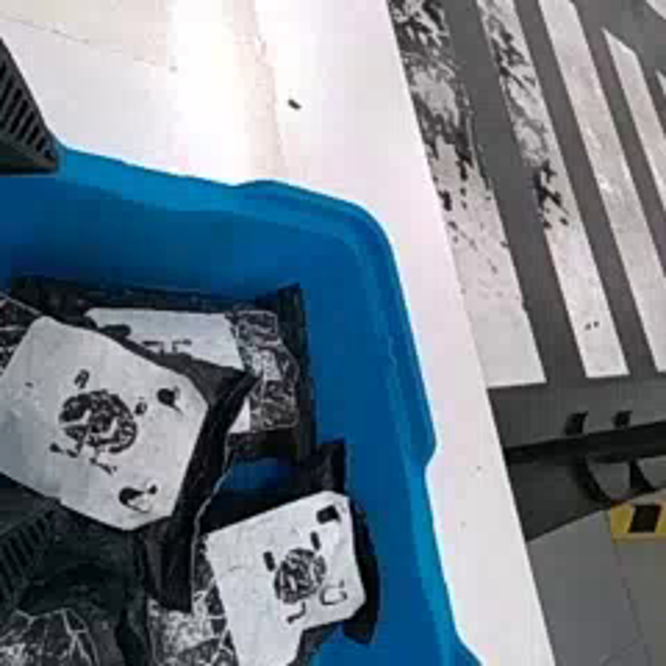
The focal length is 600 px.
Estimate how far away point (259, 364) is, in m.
0.267
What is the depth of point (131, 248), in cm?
24.6
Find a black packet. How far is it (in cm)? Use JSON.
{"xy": [242, 334], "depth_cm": 27.0}
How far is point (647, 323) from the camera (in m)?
2.795
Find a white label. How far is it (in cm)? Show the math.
Pixel: (92, 414)
Opposite edges: (3, 378), (185, 472)
Size in the image = √((185 - 3)² + (472 - 378)²) = 205 px
Actual size ≈ 6.5 cm
Depth = focal length × actual size / size in the image = 600 × 6.5 / 205 = 19.0 cm
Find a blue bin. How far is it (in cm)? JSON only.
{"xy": [101, 223], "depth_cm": 22.6}
